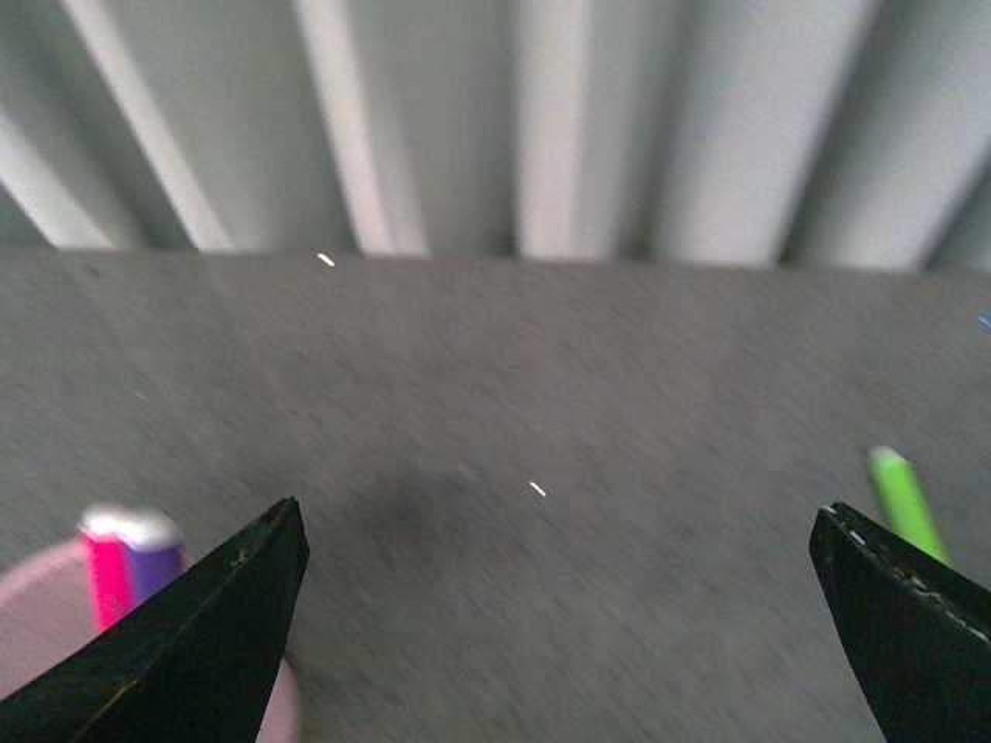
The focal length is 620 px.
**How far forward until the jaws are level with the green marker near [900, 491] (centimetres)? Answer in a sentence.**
The green marker near [900, 491] lies ahead of the gripper tips, along the gripper axis, by 16.7 centimetres.

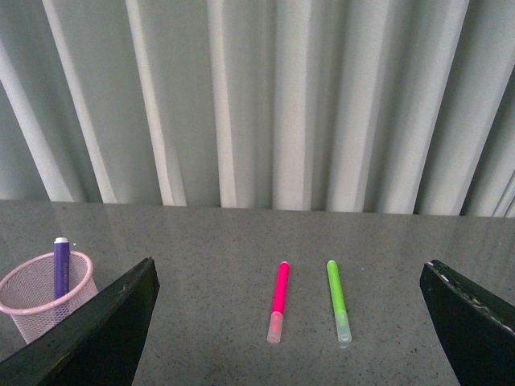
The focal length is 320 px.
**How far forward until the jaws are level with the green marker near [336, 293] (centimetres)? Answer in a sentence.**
The green marker near [336, 293] lies ahead of the gripper tips, along the gripper axis, by 23.3 centimetres.

